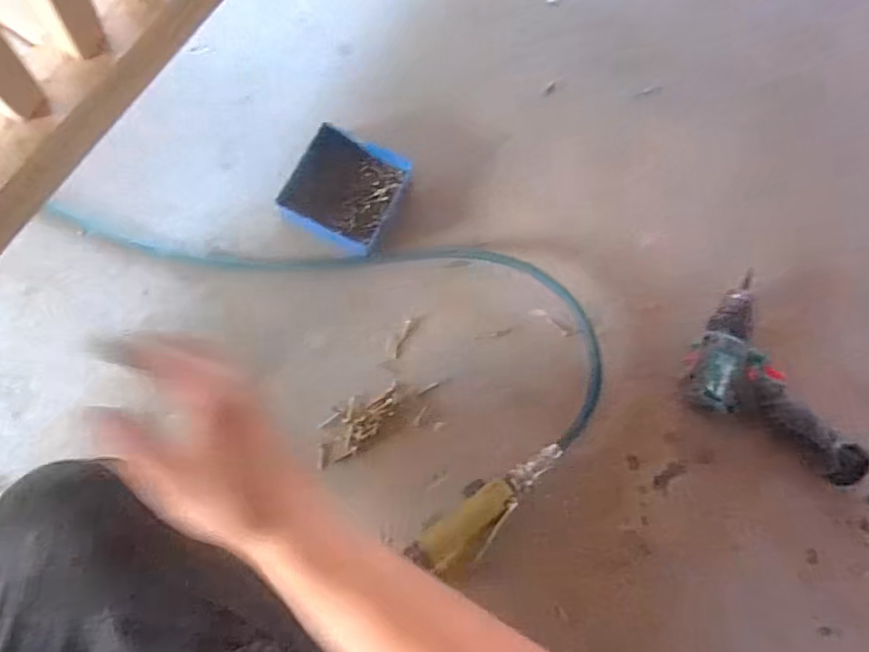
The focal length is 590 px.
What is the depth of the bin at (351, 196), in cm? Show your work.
Edges: (298, 160), (394, 212)
Physical size ≈ 13.9 cm
Size in pixels = √((394 - 298)² + (212 - 160)²) = 109 px
Depth = focal length × physical size / size in pixels = 590 × 13.9 / 109 = 75.2 cm
